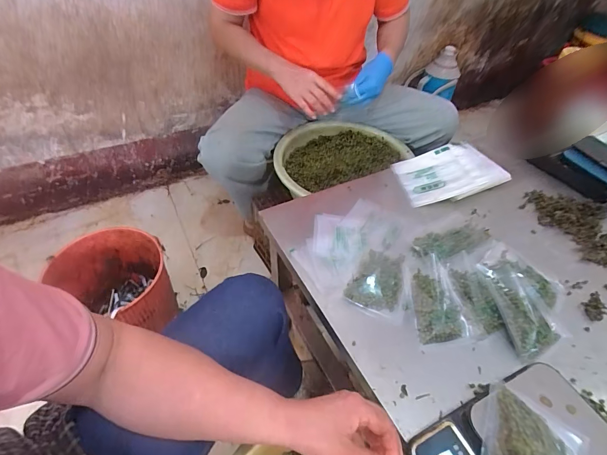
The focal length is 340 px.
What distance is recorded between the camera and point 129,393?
0.348m

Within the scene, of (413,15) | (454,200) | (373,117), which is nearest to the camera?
(454,200)

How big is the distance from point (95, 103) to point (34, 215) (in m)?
0.502

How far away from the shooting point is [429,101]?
981 mm

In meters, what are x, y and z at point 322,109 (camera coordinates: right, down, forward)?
(0.051, -0.310, 0.896)

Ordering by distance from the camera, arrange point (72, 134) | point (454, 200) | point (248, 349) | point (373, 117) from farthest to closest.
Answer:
1. point (72, 134)
2. point (373, 117)
3. point (454, 200)
4. point (248, 349)

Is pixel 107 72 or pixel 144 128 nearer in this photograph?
pixel 107 72

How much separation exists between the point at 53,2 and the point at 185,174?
69.1cm

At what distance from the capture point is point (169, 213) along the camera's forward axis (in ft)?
4.413

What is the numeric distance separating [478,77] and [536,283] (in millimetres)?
2056

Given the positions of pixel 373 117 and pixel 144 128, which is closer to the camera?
pixel 373 117

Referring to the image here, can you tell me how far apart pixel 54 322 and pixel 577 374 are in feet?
2.106

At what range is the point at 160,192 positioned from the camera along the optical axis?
55.63 inches

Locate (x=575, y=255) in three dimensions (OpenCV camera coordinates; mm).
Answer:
(509, 52, 639)

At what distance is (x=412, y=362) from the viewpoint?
47.4 cm

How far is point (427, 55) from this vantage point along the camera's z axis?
1841mm

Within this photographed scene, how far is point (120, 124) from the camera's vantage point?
127.5cm

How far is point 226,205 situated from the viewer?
1.357 metres

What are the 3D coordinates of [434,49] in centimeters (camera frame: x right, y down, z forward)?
(69.4, -94.5, 181.7)

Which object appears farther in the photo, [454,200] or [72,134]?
[72,134]

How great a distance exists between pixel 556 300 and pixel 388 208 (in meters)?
0.319

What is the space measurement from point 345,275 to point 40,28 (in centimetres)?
109.8

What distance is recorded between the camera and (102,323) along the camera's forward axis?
363mm
